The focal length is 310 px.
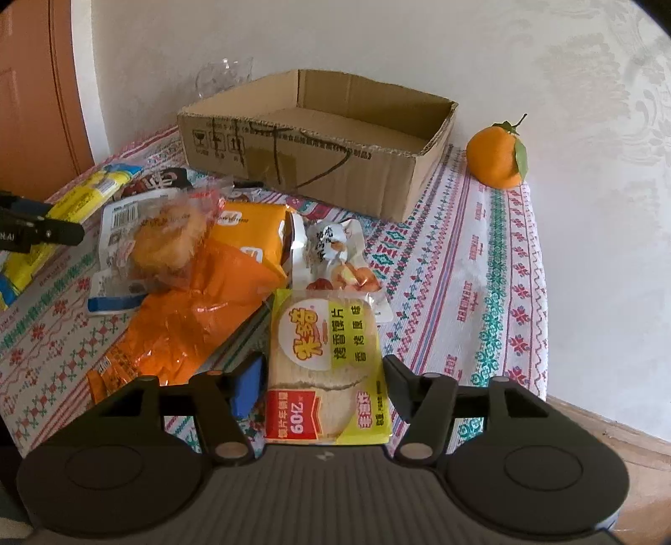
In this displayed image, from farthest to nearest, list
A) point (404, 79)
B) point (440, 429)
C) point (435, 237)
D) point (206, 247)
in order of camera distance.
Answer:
point (404, 79) → point (435, 237) → point (206, 247) → point (440, 429)

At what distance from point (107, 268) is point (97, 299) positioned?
0.082 feet

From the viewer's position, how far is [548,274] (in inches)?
18.08

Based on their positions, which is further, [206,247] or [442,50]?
[442,50]

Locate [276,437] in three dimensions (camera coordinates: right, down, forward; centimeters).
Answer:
(-1.8, 5.9, 11.1)

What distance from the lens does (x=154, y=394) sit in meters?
0.075

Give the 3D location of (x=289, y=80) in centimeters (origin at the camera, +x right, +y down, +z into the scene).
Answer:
(-5.3, -31.9, 40.4)

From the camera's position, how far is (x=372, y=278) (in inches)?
7.96

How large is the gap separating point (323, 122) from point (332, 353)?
1.268 feet

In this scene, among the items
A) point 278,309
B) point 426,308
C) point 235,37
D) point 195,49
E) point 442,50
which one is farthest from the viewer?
point 195,49

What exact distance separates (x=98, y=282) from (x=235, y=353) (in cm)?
12.3

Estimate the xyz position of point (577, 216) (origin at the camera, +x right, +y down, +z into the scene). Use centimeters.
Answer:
(41.0, -11.5, 37.1)

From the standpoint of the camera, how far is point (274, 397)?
0.121 meters

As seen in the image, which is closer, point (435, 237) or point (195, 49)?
point (435, 237)

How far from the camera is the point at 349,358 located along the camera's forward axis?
0.132m

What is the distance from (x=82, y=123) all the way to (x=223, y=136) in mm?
826

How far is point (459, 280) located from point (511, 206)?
0.180 metres

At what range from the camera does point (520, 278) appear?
0.233 m

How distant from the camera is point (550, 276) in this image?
459mm

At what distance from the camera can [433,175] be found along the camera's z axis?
345mm

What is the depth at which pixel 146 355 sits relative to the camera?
14.1 cm

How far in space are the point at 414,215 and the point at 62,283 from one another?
323mm
